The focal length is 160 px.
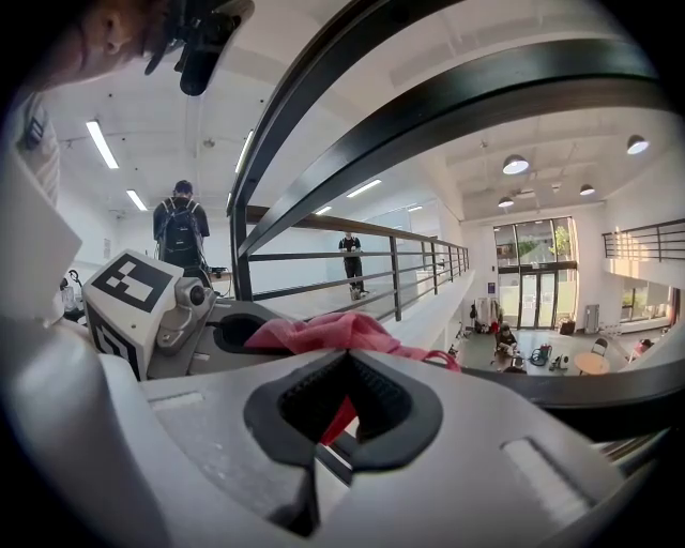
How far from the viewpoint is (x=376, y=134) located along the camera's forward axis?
0.086 meters

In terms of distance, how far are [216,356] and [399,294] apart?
147.5 centimetres

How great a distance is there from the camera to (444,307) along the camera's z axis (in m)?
1.979

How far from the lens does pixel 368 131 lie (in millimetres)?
90

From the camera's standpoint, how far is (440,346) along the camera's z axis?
2.050 metres

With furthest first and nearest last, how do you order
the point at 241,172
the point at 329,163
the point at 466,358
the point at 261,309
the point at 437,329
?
1. the point at 466,358
2. the point at 437,329
3. the point at 241,172
4. the point at 261,309
5. the point at 329,163

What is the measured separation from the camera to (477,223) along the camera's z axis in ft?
16.967

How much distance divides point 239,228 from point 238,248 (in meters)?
0.069

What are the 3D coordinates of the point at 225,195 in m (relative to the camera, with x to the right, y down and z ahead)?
(-3.748, -2.323, 4.000)

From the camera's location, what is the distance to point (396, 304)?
1441 millimetres

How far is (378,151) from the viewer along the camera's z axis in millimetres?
91

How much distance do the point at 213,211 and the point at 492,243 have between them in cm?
1009.8

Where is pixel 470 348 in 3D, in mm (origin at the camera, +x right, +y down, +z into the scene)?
(3987, 2518, 4233)

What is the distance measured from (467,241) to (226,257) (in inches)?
351.30

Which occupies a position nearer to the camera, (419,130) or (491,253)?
(419,130)

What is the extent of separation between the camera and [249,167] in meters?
0.301

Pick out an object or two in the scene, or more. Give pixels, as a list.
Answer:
- cloth [321, 332]
- rail [460, 112]

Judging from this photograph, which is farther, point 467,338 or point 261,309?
point 467,338
